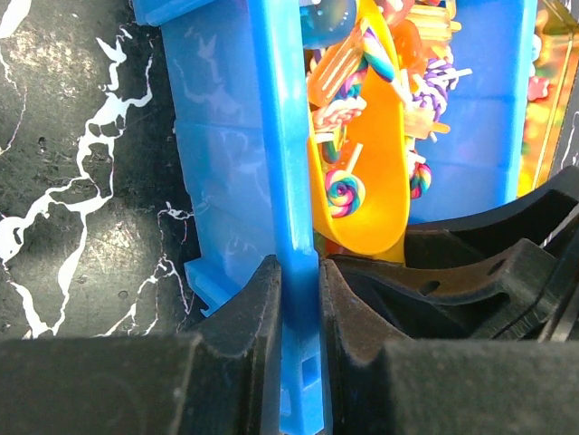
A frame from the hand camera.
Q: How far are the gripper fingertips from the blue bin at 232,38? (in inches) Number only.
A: 3.3
